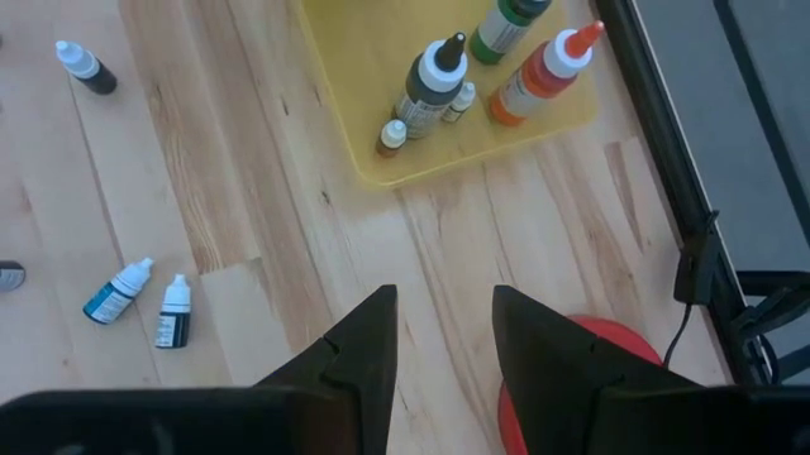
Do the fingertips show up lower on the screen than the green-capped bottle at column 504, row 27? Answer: Yes.
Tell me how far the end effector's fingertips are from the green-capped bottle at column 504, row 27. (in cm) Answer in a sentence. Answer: Right now, the green-capped bottle at column 504, row 27 is 27.1 cm from the gripper tips.
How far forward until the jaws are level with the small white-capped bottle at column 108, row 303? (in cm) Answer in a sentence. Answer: Along the gripper's pointing direction, the small white-capped bottle at column 108, row 303 lies ahead of the fingertips by 13.1 cm.
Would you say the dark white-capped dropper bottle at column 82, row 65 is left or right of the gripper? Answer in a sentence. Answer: In the photo, the dark white-capped dropper bottle at column 82, row 65 is found to the left of the gripper.
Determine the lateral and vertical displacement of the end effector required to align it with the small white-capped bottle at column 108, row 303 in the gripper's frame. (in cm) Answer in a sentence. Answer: The gripper should go 20.3 cm to the left and 8.1 cm down.
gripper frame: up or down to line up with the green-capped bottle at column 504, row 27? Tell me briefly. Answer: Move the gripper up.
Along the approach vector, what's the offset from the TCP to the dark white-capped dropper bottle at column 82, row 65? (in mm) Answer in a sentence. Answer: Along where the gripper points, the separation between its tips and the dark white-capped dropper bottle at column 82, row 65 is 183 mm.
